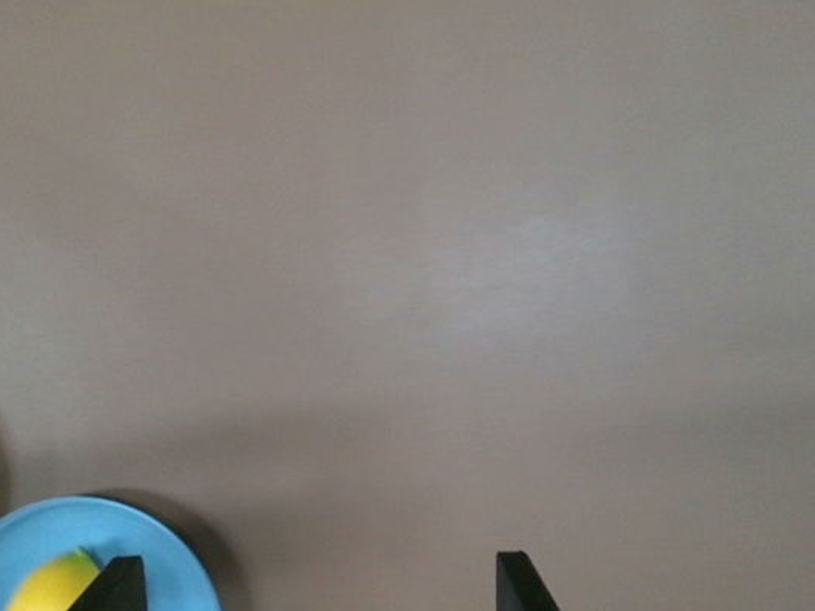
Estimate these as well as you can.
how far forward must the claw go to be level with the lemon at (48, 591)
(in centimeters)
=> 20.4 centimeters forward.
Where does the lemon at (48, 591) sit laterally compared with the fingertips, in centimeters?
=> 18.9 centimeters left to line up with the lemon at (48, 591).
